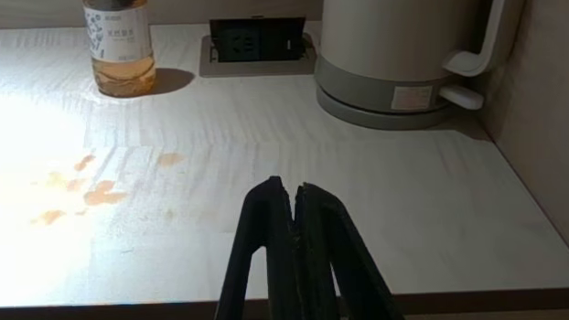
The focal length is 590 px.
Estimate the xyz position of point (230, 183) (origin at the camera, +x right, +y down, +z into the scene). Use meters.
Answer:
(-0.045, 0.019, 0.480)

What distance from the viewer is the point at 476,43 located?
0.538m

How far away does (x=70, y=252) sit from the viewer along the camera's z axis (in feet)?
1.326

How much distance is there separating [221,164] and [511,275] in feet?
0.798

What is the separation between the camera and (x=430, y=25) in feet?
1.679

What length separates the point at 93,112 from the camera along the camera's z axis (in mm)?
586

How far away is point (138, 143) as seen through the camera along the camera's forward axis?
533 mm

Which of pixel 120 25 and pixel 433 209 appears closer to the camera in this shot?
pixel 433 209

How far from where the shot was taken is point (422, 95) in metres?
0.540

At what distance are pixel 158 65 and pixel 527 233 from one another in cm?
43.7

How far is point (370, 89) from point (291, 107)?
89 mm

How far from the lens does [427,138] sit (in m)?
0.543

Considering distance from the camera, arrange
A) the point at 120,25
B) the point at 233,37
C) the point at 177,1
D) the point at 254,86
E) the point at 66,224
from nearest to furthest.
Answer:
the point at 66,224
the point at 120,25
the point at 254,86
the point at 233,37
the point at 177,1

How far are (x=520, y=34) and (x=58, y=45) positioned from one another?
1.735 ft

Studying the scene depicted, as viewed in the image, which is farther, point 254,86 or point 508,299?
point 254,86

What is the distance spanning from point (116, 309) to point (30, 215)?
12.6 centimetres

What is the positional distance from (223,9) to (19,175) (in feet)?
1.302

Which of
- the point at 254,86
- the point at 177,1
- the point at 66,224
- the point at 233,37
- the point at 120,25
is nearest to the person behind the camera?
the point at 66,224

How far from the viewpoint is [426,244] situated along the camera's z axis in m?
0.421

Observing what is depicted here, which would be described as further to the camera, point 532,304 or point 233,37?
point 233,37

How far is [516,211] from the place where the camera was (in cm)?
45.4

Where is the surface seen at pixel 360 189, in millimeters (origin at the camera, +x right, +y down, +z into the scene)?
(59, 24, 474)

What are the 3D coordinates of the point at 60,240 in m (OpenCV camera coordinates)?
(-0.162, 0.058, 0.414)
